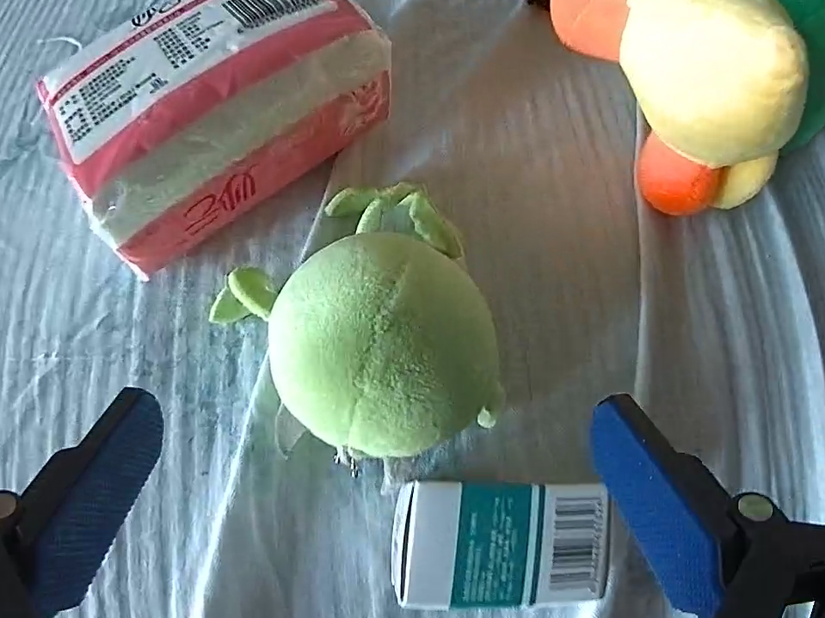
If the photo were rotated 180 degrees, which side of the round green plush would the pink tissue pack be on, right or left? Right
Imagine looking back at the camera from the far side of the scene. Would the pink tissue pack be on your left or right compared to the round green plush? Right
